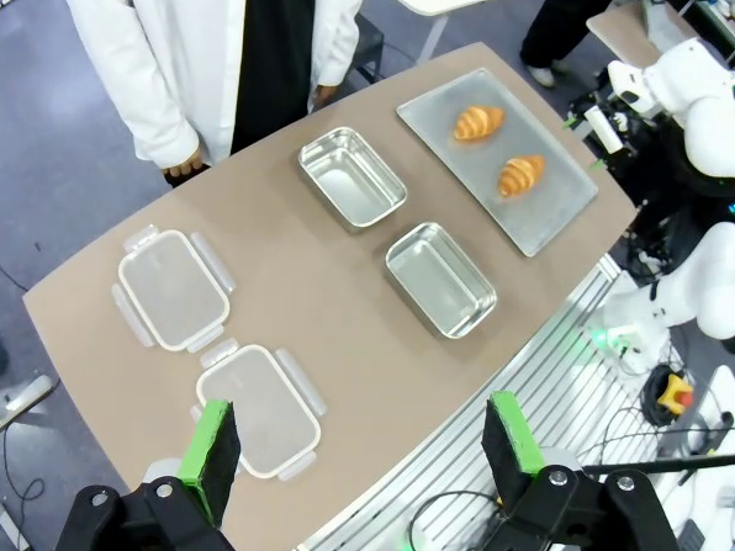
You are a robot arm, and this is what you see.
Query: Say whether point <640, 226> is located less than 400 centimeters from the camera that shot this. Return a boolean.
Result: true
Query: What's the z-distance of point <577, 355> from the camera in centimeters? Just the number.
Result: 95.4
Query: Find which of point <481, 80> and point <51, 473> lies farther from the camera.
Result: point <51, 473>
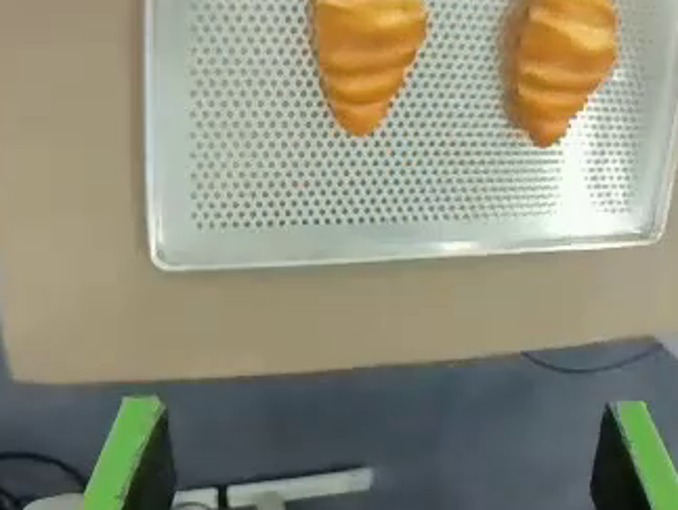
Query: Say whether point <557, 32> is located less than 90 centimeters from the camera that shot this. Return a boolean.
Result: true
Query: What's the z-distance of point <431, 139> from the camera in centimeters? Just the number.
Result: 53.1
Query: Find which of point <605, 126> and point <55, 38> lies farther from the camera.
Result: point <605, 126>
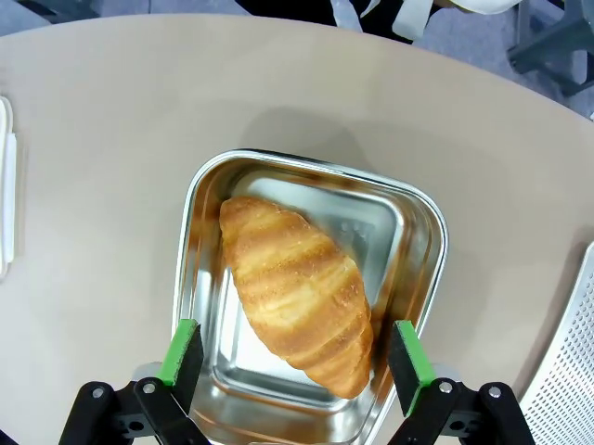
Query: Say whether point <272, 248> is located less than 10 centimeters from the camera that shot this. Return a boolean.
Result: false
Query: What's the z-distance of point <270, 211> from the camera in centimeters? Just the number.
Result: 18.2
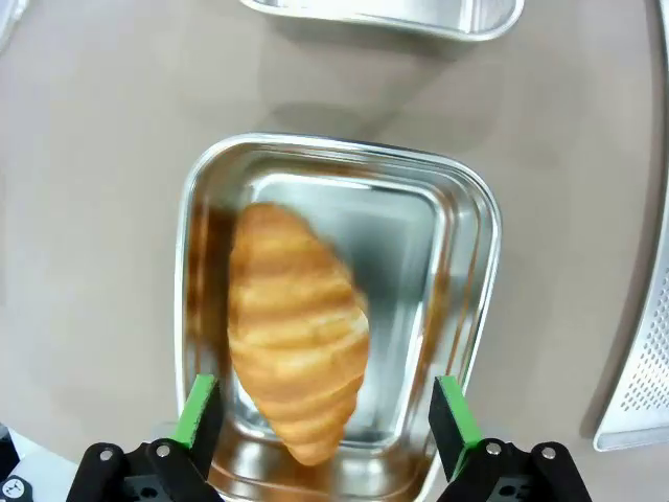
Query: Say whether point <376, 82> is located less than 9 centimeters from the camera that shot this. Return a boolean.
Result: false
Query: What's the z-distance of point <620, 234> from the camera in centimeters? Just the number.
Result: 18.3
